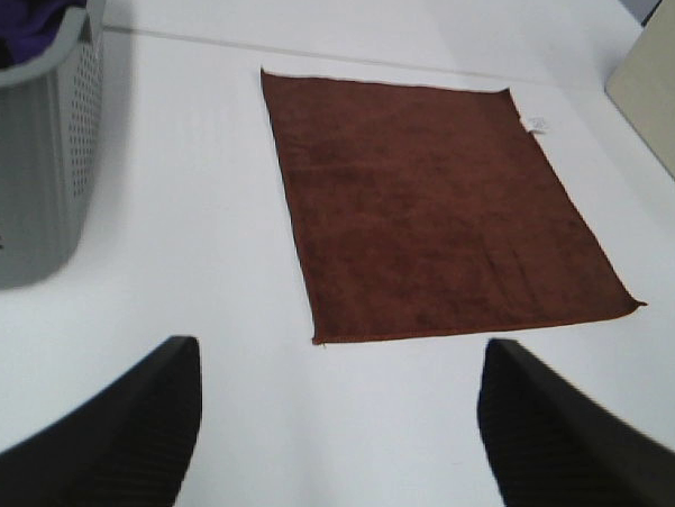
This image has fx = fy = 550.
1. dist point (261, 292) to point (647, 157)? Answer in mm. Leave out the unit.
564
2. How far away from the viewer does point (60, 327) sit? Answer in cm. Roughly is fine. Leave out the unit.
38
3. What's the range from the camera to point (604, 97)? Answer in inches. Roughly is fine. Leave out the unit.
31
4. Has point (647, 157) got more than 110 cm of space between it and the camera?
No
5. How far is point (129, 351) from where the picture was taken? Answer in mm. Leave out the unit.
385
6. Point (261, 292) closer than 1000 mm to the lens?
Yes
